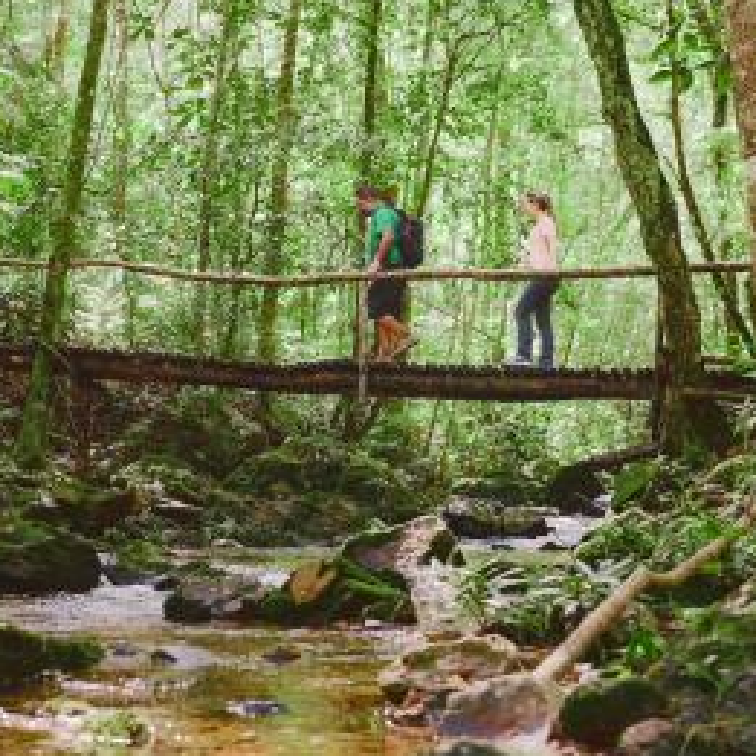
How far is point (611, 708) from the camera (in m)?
3.04
